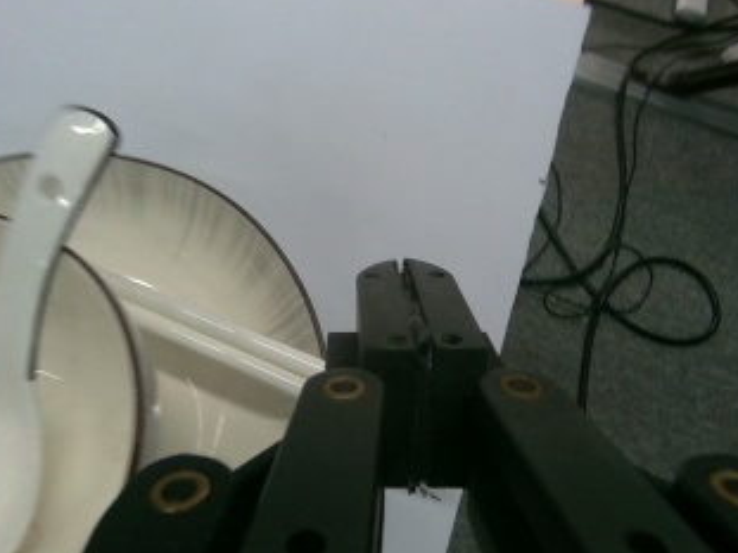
Query: Is the distance from the camera to the spot at pixel 611,98 smaller than the distance from the camera to the spot at pixel 323,300?
Result: no
Query: How far away from the viewer does the spot at pixel 708,509 sit?
Result: 5.3 cm
Query: The spot at pixel 584,181 is less than 200 cm from camera, true?
Result: yes
Query: Give an estimate of the distance between the spot at pixel 632,22 and the spot at pixel 611,98.
Result: 27.5 cm
Query: How far from the camera would you say the spot at pixel 582,164 is?
Result: 110.7 cm
Query: how far away is the spot at pixel 724,164 from the camera in this shot
Result: 116.3 cm
Query: Taking 60 cm as the threshold, is the spot at pixel 632,22 beyond it from the camera?
Result: yes
